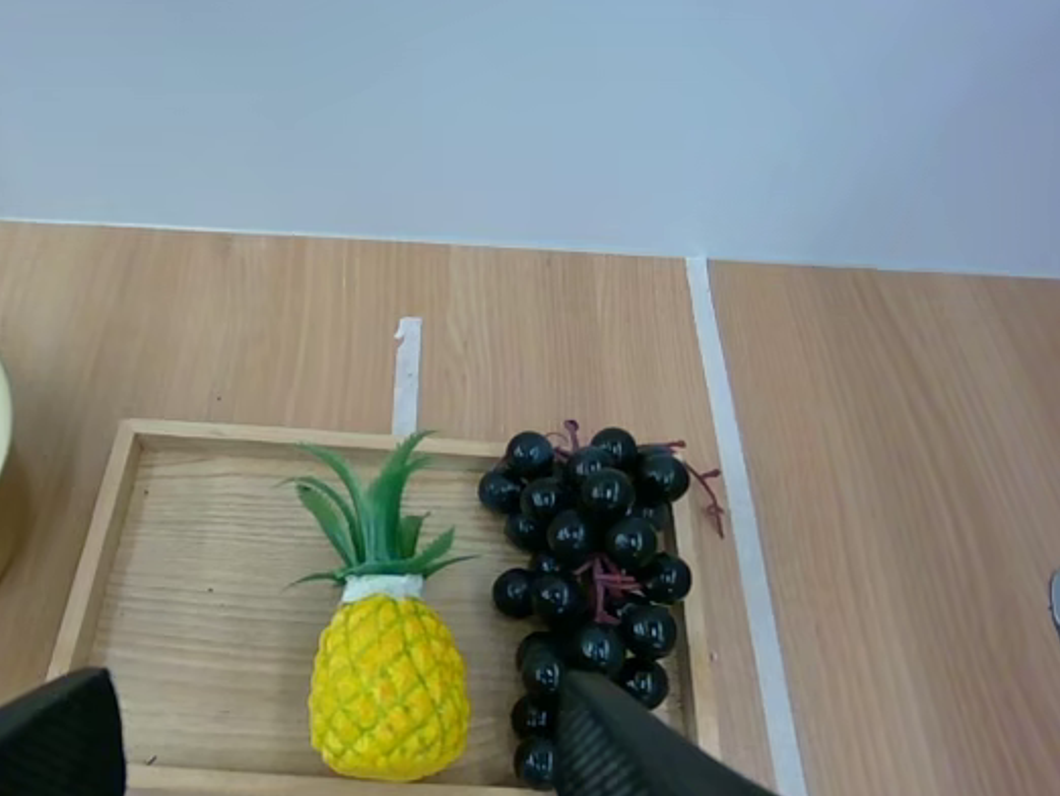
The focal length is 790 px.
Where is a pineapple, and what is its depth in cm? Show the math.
Position in the image: (388, 687)
Edges: (375, 479), (396, 780)
Size in pixels = sqrt((396 - 375)^2 + (780 - 479)^2) = 302 px
Actual size: about 10.8 cm
Depth = focal length * actual size / size in pixels = 790 * 10.8 / 302 = 28.3 cm
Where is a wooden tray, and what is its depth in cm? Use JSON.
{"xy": [181, 604], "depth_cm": 33.6}
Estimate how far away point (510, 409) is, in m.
0.401
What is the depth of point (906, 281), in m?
0.454
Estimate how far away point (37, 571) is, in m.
0.350
